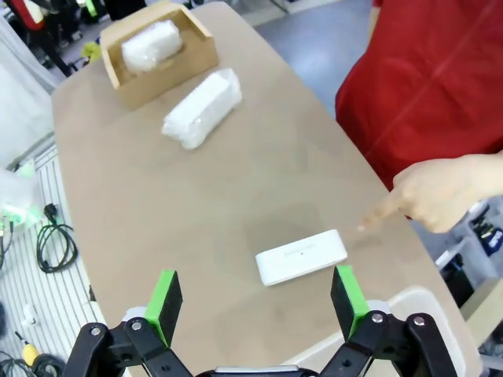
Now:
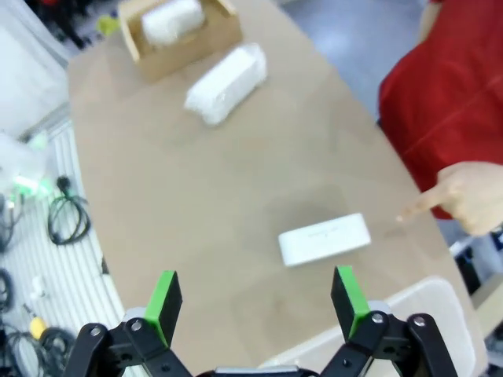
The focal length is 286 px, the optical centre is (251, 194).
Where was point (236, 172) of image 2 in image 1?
[215, 195]
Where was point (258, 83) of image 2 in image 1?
[233, 106]
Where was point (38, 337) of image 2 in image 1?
[30, 363]
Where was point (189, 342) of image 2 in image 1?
hidden
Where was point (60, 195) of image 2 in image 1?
[48, 223]
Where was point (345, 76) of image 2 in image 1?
[326, 94]
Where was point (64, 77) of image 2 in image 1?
[50, 104]
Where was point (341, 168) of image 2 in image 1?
[318, 186]
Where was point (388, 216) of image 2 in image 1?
[367, 230]
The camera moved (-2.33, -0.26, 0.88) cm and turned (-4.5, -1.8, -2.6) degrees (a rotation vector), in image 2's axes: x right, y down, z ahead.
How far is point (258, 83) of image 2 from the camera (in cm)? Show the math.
In image 1: (233, 106)
Lens distortion: too large to triangulate
Estimated depth ≈ 55.3 cm
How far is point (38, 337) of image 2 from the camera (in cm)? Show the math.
In image 1: (30, 363)
Lens distortion: too large to triangulate
Estimated depth ≈ 57.2 cm
